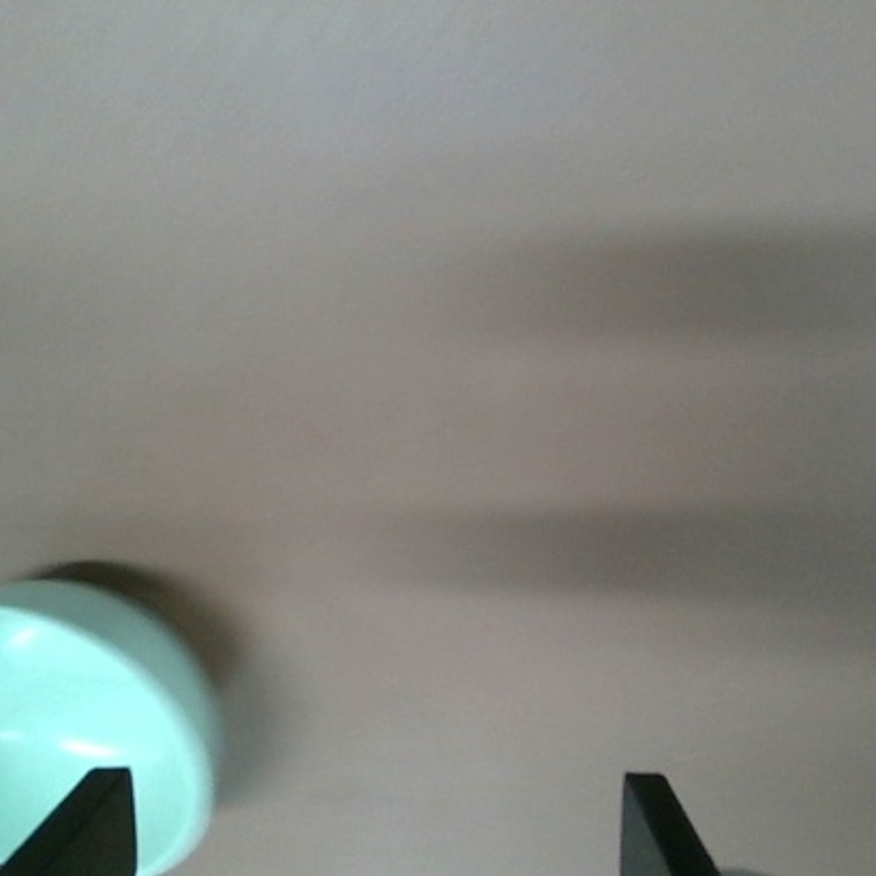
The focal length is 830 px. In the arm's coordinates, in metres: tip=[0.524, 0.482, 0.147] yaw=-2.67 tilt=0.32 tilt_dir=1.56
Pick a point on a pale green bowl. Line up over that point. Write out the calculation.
Pale green bowl: at (1, 695)
Going straight down, the gripper lands at: (469, 494)
Offset right in the image ~ -0.203 m
Offset up in the image ~ -0.099 m
Image right, in the arm's axes = (cos(yaw), sin(yaw)) = (cos(-2.67), sin(-2.67)) = (-0.891, -0.454)
Image up, in the arm's axes = (-sin(yaw), cos(yaw)) = (0.454, -0.891)
Move = offset right * image right + offset up * image up = -0.203 * (-0.891, -0.454) + (-0.099) * (0.454, -0.891) = (0.136, 0.180) m
Goal = tip + move = (0.524, 0.482) + (0.136, 0.180) = (0.660, 0.662) m
Distance to move = sqrt(0.136**2 + 0.180**2) = 0.226 m
Lined up before moving (within 0.02 m)? 0.226 >= 0.02, so no
